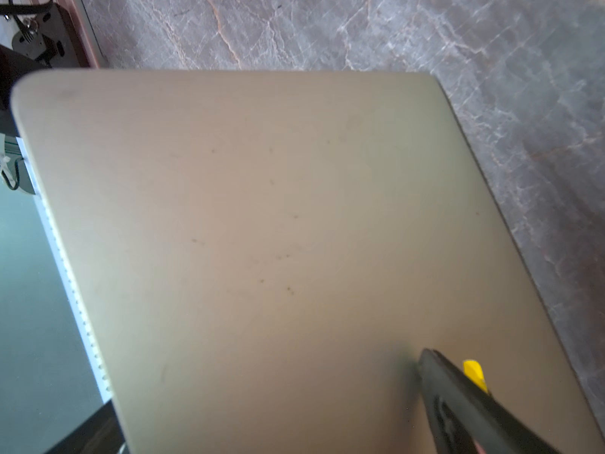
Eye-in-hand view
1. What's the depth to the point at (96, 156)? A rough figure will do.
7 centimetres
2. The point at (126, 159) and the point at (280, 115): which is further from the camera?
the point at (280, 115)
3. Please determine whether the point at (236, 100) is closer to the camera than the point at (134, 22).
yes
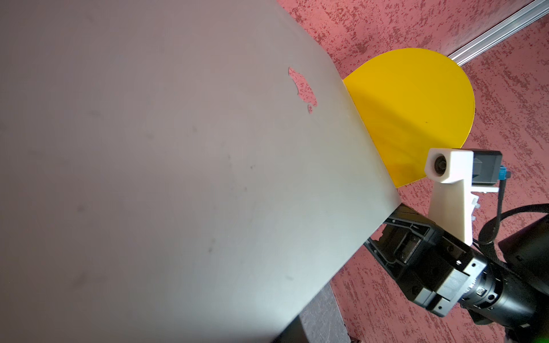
4. What's the depth to the point at (277, 65)? A rough figure will do.
15 centimetres
5. The point at (485, 303) and the point at (298, 204): which is further from the camera?
the point at (485, 303)
6. Please determine whether the point at (301, 49) is closer to the camera than the point at (122, 131).
no
